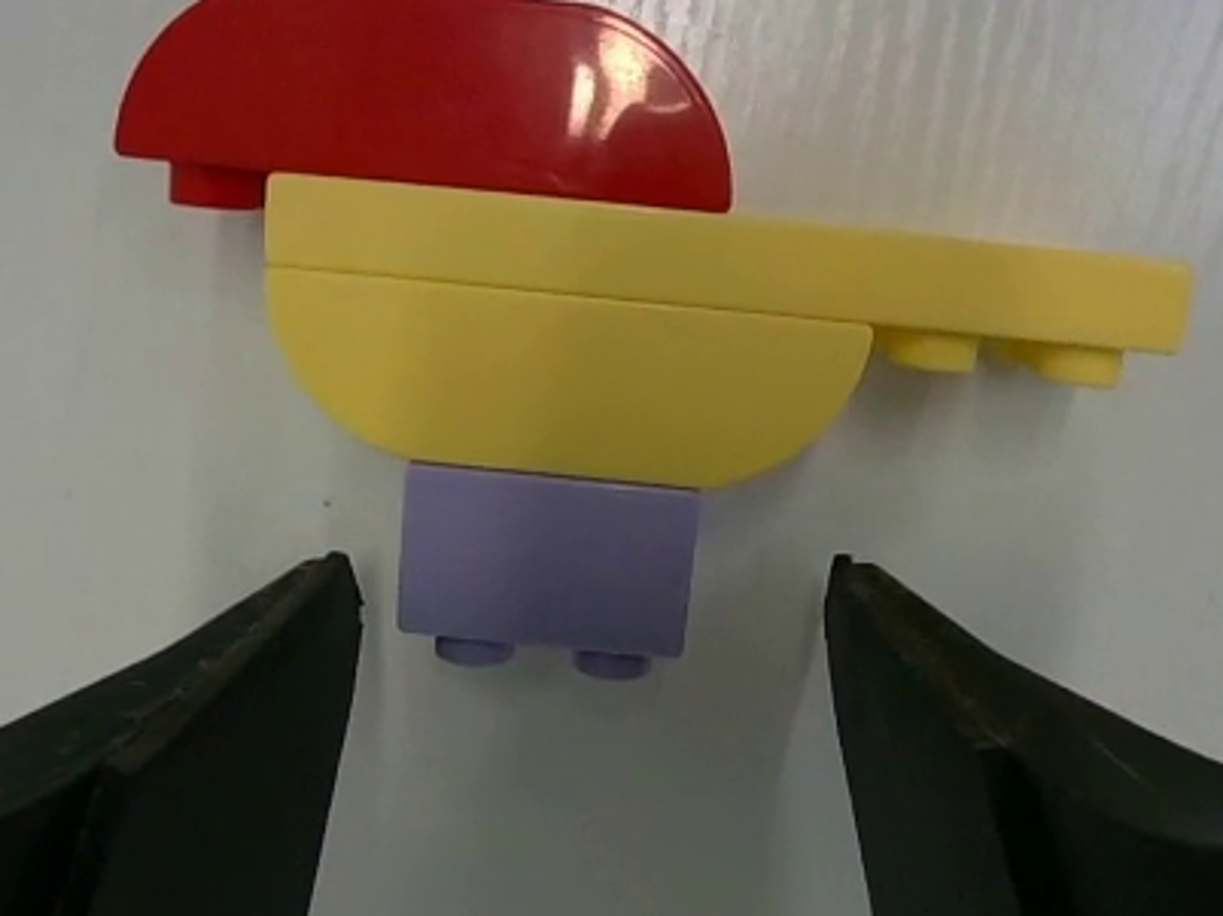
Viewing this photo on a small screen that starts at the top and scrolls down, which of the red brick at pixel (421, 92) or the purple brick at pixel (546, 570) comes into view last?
the purple brick
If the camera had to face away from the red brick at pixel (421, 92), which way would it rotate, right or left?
right
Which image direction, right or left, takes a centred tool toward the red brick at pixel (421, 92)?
left
